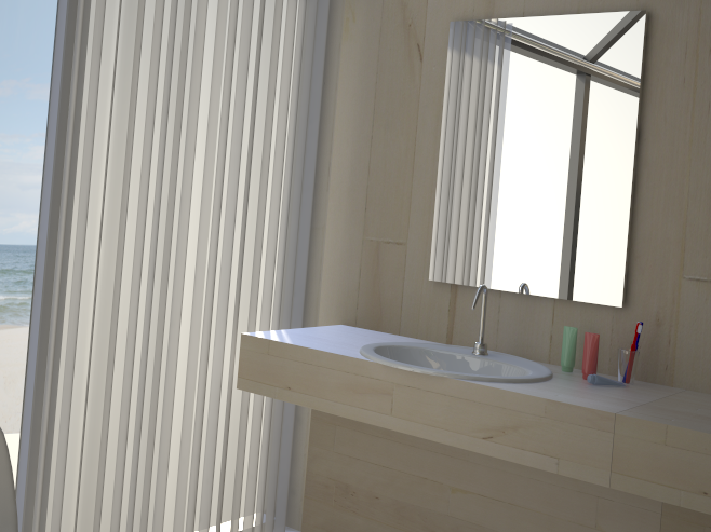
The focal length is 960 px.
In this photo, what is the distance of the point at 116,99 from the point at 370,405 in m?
1.13

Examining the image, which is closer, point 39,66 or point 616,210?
point 616,210

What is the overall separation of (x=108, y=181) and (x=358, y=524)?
1431 millimetres

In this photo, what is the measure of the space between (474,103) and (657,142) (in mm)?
602

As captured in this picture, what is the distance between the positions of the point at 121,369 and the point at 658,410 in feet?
4.76

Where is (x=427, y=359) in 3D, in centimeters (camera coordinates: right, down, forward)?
(22, 29, 302)

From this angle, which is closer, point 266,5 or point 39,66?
point 266,5

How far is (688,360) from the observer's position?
2767 millimetres

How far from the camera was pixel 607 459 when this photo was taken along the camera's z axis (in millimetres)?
2353

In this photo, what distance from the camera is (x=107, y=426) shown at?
2.70m

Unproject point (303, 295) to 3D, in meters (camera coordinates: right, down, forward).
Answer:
(-0.18, 0.10, 3.36)

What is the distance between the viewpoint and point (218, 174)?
2.97m

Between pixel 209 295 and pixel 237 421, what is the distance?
1.56ft

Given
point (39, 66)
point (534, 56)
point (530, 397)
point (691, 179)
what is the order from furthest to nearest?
point (39, 66) > point (534, 56) > point (691, 179) > point (530, 397)

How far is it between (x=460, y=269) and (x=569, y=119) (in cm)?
60

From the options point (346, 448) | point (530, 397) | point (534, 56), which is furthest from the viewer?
point (346, 448)

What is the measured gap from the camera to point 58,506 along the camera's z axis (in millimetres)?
2614

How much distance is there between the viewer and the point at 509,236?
3053mm

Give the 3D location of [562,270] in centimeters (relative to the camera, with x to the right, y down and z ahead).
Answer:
(62, 1, 295)

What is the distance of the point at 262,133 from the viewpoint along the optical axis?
3.13 metres

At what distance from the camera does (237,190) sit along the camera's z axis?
3.03 metres

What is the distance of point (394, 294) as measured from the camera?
10.9 ft

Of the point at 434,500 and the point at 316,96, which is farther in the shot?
the point at 316,96
